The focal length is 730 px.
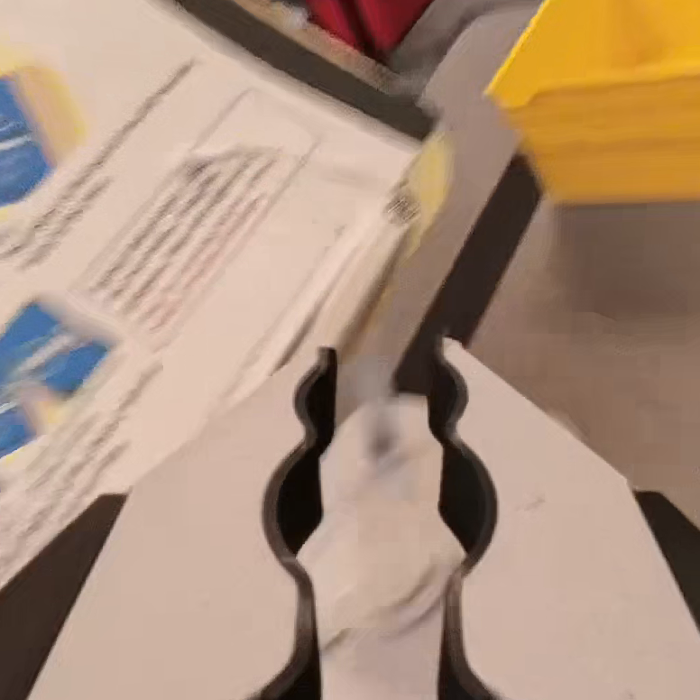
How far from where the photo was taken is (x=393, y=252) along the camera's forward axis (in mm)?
295

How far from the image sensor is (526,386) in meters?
0.444

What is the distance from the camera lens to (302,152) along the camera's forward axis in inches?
12.80

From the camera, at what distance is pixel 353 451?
0.472 metres

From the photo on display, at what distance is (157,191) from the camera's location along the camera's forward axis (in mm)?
305

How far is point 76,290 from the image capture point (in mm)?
280

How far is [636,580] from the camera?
77mm

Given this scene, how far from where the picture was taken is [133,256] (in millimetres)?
291

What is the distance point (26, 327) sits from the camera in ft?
0.887
